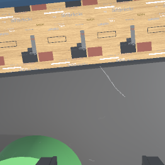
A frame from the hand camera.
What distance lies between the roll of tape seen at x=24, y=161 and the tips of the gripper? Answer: ~4.2in
